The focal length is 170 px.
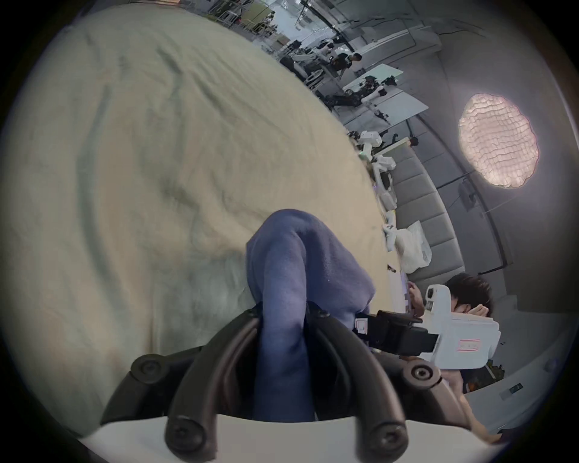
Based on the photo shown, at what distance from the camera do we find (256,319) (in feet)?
0.267

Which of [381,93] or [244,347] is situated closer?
[244,347]

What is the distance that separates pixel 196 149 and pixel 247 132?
0.271 feet

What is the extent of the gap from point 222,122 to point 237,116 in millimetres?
33

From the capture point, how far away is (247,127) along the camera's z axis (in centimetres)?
18.4

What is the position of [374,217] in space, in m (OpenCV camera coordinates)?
(0.298, -0.050, 0.551)

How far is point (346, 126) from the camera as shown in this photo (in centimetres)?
295.6

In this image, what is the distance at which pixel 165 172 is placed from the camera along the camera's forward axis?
96 mm

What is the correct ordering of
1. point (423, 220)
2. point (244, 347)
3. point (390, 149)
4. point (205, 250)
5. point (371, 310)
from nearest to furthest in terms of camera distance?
point (244, 347), point (205, 250), point (371, 310), point (423, 220), point (390, 149)

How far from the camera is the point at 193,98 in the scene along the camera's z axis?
0.130 meters

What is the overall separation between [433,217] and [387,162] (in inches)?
18.11

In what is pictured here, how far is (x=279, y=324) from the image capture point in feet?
0.259

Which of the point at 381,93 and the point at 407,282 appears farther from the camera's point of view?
the point at 381,93

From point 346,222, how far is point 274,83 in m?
0.402

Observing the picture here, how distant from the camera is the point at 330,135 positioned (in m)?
0.514

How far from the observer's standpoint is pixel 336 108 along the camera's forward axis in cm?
223.7

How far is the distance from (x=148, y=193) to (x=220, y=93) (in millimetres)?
182

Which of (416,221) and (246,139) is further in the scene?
(416,221)

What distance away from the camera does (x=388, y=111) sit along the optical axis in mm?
2197

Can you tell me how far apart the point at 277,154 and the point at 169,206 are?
0.162m

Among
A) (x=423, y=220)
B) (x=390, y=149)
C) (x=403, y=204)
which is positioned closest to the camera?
(x=423, y=220)

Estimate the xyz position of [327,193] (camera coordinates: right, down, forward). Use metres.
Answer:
(0.067, -0.068, 0.290)

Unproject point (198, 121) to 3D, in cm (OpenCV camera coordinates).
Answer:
(-9.0, -10.9, 13.0)
